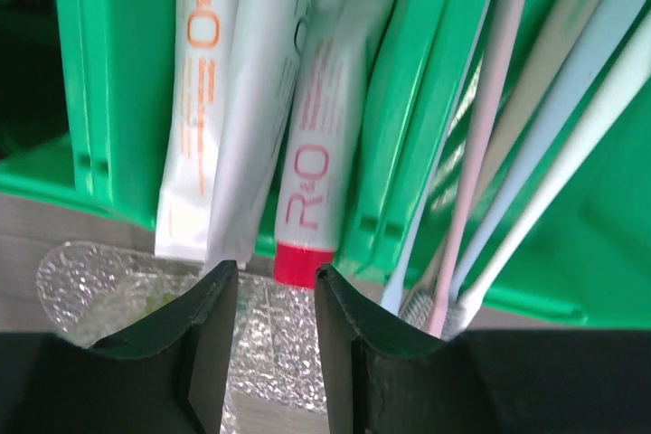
I need to know whether the pale white tube at x=270, y=22 is less than 180 millimeters from the hand's fingertips. Write 1 for yes and 0 for no. Answer: 1
